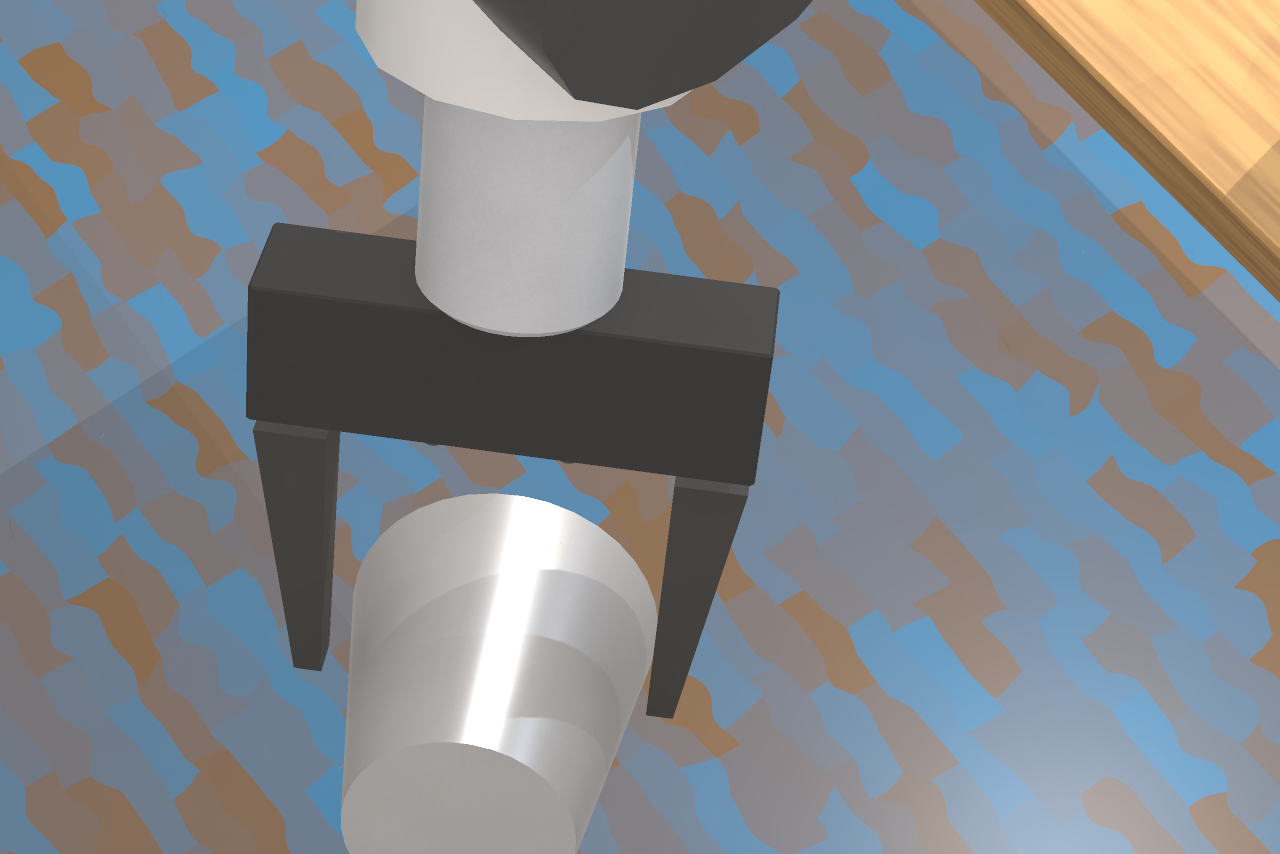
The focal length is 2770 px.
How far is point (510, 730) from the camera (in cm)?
70.9
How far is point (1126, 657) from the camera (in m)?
1.867
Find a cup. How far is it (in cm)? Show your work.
Pixel: (489, 678)
Edges: (349, 669), (642, 685)
Size in pixels = √((642 − 349)² + (685 − 669)²) = 293 px
Physical size ≈ 8.2 cm
Depth = focal length × physical size ÷ size in pixels = 2770 × 8.2 ÷ 293 = 77.5 cm
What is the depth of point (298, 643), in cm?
73.9
